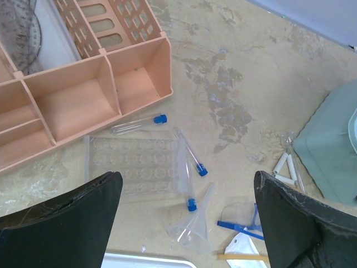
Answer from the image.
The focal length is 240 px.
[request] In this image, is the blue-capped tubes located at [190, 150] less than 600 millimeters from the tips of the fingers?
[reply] Yep.
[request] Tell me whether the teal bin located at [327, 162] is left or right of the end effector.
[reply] I'd say right.
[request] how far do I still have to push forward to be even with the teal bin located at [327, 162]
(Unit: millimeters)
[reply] 192 millimeters ahead.
